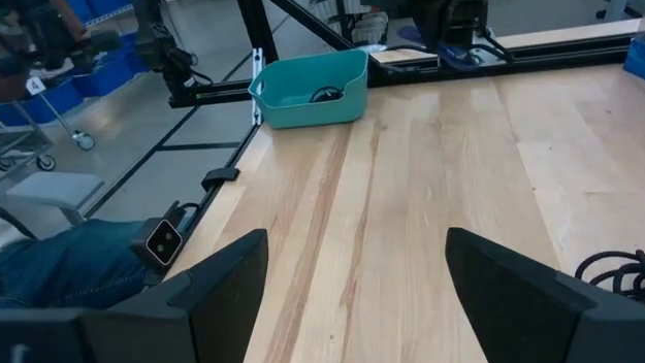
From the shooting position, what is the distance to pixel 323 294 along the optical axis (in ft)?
1.061

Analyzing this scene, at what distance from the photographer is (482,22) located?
56.0 cm

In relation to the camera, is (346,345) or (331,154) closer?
(346,345)

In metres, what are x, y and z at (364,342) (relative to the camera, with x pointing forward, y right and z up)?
(0.280, 0.036, -0.136)

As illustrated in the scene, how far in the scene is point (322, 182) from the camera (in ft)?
1.491

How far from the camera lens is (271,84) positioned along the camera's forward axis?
2.070 ft

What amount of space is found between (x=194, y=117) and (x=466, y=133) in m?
2.531

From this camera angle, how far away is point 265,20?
60.9 centimetres

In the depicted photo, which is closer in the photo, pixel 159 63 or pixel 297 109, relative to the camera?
pixel 297 109

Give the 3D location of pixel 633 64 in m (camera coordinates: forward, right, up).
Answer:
(0.489, 0.456, 0.172)

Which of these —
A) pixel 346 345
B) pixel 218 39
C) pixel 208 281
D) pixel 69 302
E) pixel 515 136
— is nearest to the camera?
pixel 208 281

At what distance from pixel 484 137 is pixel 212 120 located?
2381 mm

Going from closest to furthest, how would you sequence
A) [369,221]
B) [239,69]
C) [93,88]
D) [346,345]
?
[346,345] → [369,221] → [93,88] → [239,69]

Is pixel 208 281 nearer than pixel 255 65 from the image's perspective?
Yes

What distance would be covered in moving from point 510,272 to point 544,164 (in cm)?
38.9

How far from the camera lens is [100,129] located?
2.825 metres

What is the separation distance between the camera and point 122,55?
9.337 feet

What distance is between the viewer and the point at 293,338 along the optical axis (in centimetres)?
29.5

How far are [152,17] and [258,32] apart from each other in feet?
0.695

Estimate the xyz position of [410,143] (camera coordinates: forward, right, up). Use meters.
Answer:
(0.478, 0.125, 0.054)

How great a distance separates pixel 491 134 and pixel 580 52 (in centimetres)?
26.1

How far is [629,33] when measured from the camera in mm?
548

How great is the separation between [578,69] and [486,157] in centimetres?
27.5
